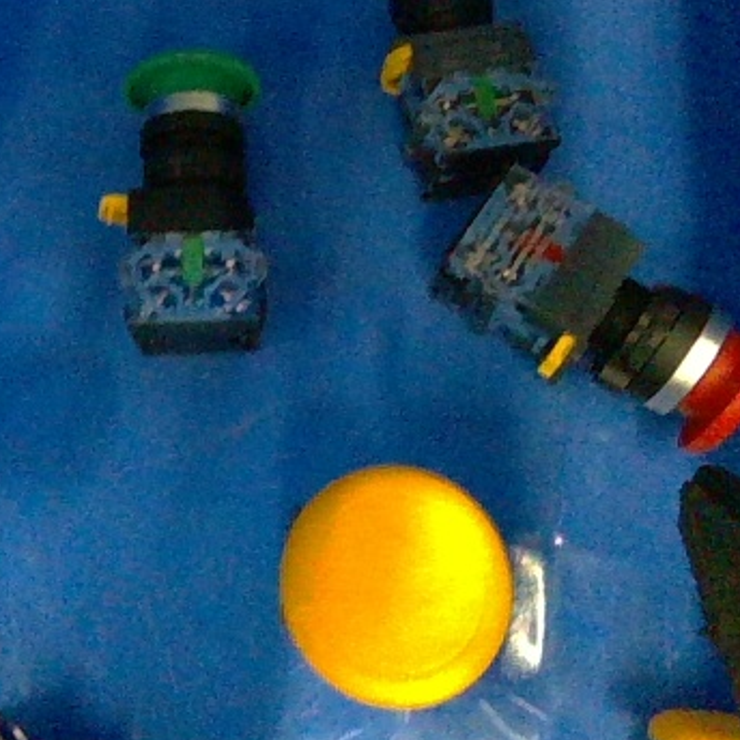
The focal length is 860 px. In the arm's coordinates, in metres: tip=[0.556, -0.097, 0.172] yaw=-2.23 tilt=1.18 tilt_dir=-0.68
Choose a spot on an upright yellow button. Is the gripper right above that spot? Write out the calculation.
Upright yellow button: at (394, 584)
Spot straight below the gripper: (244, 707)
Error right in the picture ≈ 0.021 m
Error up in the picture ≈ 0.005 m
Picture right, in the arm's axes = (cos(yaw), sin(yaw)) = (cos(-2.23), sin(-2.23)) = (-0.612, -0.790)
Picture up, in the arm's axes = (-sin(yaw), cos(yaw)) = (0.790, -0.612)
Move = error right × picture right + error up × picture up = 0.021 × (-0.612, -0.790) + 0.005 × (0.790, -0.612) = (-0.009, -0.020) m
Goal = tip + move = (0.556, -0.097) + (-0.009, -0.020) = (0.547, -0.117) m
Length of the move = √((-0.009)² + (-0.020)²) = 0.022 m
Lined up (within 0.02 m)? 0.022 ≥ 0.02, so no
